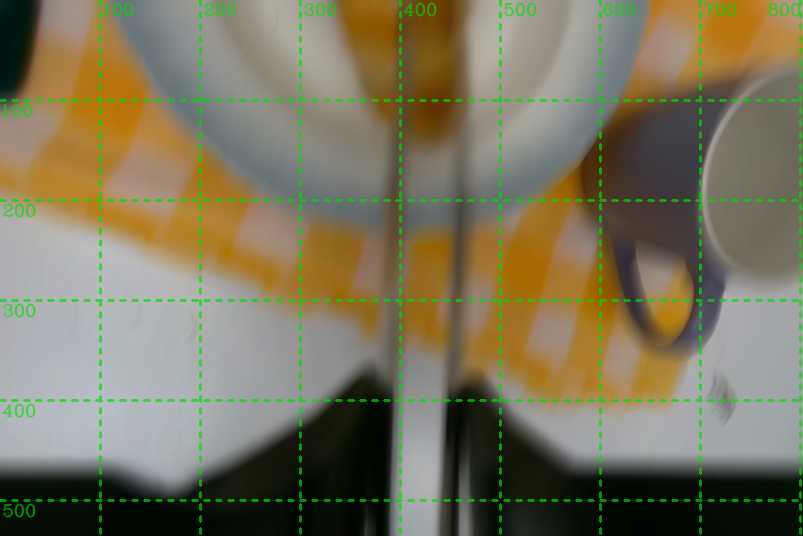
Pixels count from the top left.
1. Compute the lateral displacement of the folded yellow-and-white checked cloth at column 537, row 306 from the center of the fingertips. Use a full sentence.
The side offset from the fingertips to the folded yellow-and-white checked cloth at column 537, row 306 works out to 0.055 m to the right.
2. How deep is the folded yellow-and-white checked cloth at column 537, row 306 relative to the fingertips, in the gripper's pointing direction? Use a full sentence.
Along the gripper's pointing direction, the folded yellow-and-white checked cloth at column 537, row 306 lies ahead of the fingertips by 0.104 m.
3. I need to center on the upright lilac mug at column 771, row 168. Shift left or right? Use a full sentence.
Relative to the gripper, the upright lilac mug at column 771, row 168 is on the right.
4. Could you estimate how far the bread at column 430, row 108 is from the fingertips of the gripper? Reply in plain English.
Straight-line range from the fingertips to the bread at column 430, row 108: 0.131 m.
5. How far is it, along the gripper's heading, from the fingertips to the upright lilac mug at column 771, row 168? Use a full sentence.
Moving straight along its axis, the tool tip reaches the level of the upright lilac mug at column 771, row 168 after 0.116 m.
